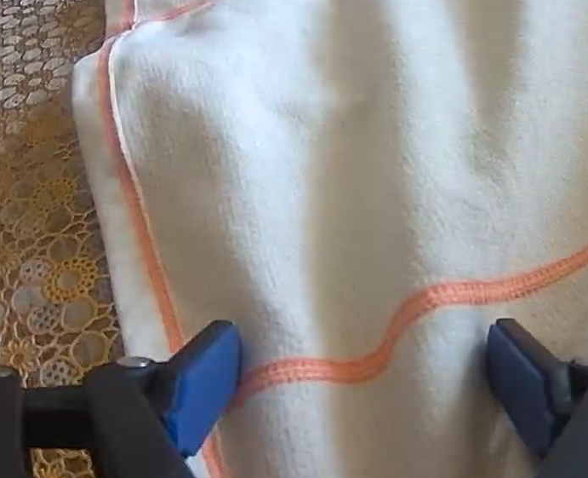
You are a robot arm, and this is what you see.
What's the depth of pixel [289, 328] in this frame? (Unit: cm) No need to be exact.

16 cm.

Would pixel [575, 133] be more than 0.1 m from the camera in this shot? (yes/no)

Yes.

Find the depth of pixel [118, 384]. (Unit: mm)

95 mm.

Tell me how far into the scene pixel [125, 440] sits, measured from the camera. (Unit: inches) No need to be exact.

3 in.

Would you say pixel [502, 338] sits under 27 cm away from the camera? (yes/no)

Yes.

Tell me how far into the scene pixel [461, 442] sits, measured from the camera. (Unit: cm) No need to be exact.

14 cm.

